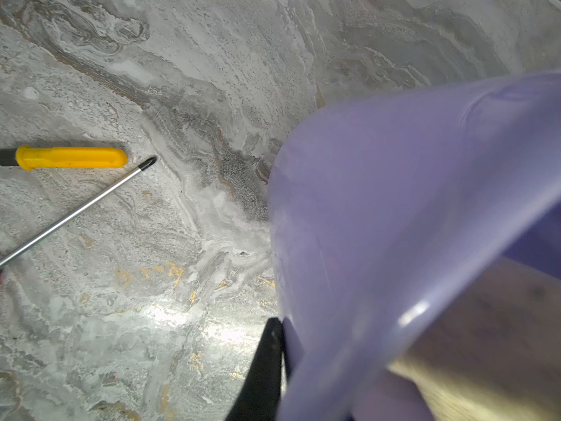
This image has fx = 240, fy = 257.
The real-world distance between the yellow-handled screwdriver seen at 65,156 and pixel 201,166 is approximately ninety-eight millimetres.
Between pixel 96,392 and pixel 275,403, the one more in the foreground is pixel 275,403.
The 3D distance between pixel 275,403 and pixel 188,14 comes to two hundred seventy-six millimetres.
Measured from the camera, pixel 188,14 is two hundred fourteen millimetres away.
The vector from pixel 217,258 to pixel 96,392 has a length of one hundred forty-six millimetres.
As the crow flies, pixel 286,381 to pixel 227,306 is one hundred seventy-two millimetres.
